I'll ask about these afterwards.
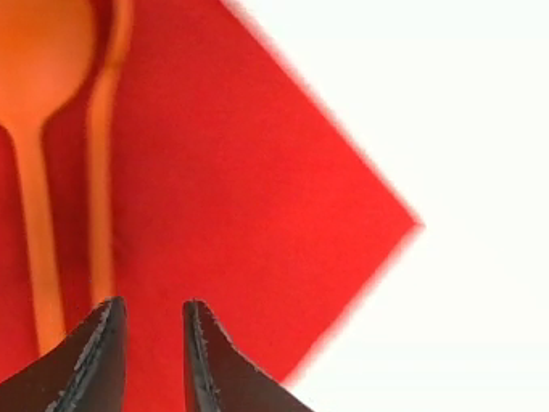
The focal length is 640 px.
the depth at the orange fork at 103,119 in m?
The orange fork at 103,119 sits about 0.18m away.
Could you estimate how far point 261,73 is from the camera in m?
Somewhere near 0.20m.
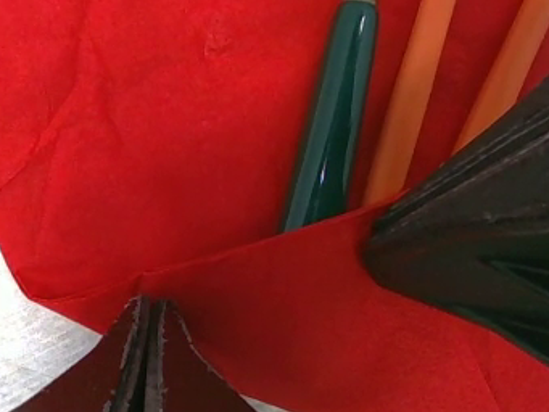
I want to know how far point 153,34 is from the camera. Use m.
That's 0.15m.
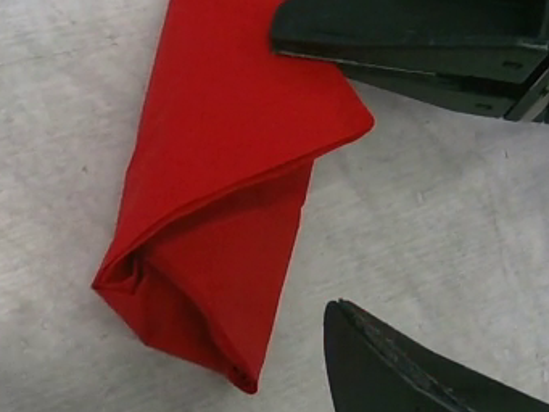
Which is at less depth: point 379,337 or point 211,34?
The nearer one is point 379,337.
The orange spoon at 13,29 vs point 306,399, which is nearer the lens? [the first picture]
The orange spoon at 13,29, I think.
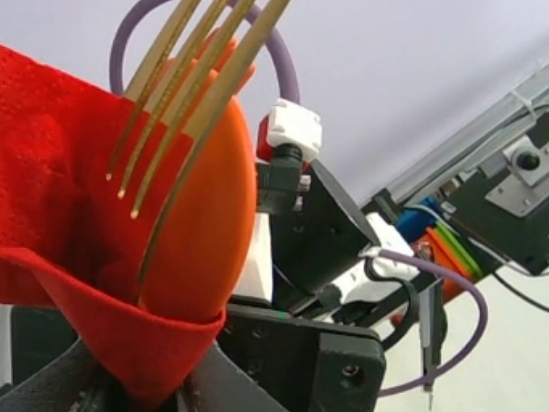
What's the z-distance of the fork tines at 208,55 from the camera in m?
Its depth is about 0.09m.
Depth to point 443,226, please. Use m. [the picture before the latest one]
0.29m, roughly.
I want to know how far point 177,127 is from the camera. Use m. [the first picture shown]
The depth is 0.19m.
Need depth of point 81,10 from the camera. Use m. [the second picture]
About 0.14m.
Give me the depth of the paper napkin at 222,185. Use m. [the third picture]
About 0.18m.
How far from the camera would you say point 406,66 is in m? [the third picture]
0.21m.
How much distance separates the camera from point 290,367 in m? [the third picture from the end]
Looks like 0.15m.
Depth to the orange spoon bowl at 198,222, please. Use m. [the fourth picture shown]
I'd say 0.09m.
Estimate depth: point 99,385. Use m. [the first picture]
Maybe 0.09m.
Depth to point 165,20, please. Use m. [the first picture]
It's roughly 0.18m from the lens.
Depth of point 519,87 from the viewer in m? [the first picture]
About 0.26m from the camera.
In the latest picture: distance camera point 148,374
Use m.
That's 0.09m.
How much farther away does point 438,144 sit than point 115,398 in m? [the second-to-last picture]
Depth difference is 0.08m.
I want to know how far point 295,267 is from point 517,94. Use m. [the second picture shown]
About 0.07m apart.
